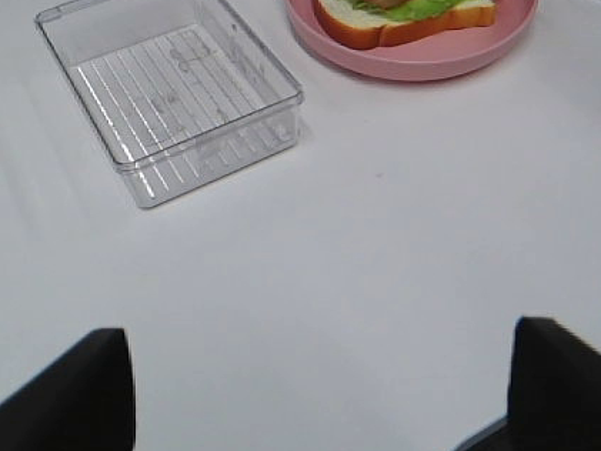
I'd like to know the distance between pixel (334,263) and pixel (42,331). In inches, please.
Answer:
6.9
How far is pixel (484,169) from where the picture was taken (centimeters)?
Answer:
48.2
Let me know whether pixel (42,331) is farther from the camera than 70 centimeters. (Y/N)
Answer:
N
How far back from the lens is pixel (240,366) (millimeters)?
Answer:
398
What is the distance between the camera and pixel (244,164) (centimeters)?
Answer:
49.0
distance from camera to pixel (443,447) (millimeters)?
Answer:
366
